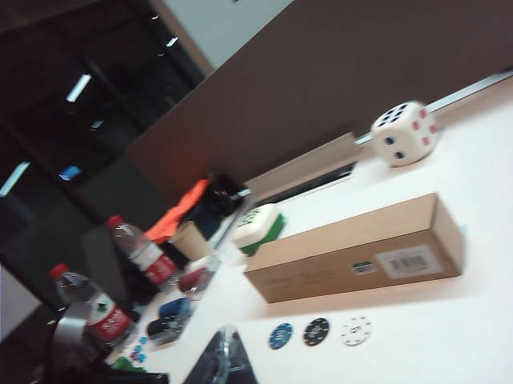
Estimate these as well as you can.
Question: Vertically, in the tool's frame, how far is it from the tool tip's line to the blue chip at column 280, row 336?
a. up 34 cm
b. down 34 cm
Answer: b.

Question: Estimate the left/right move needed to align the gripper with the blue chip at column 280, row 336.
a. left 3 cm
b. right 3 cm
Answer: b.

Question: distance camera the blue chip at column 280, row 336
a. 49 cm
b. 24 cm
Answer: a.

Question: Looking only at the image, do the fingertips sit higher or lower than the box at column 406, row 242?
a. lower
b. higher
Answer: a.

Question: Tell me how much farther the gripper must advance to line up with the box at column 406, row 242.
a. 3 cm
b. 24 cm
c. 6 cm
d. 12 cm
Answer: b.

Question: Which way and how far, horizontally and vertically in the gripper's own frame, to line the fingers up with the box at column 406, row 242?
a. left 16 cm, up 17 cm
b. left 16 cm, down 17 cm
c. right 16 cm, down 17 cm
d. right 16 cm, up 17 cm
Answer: c.

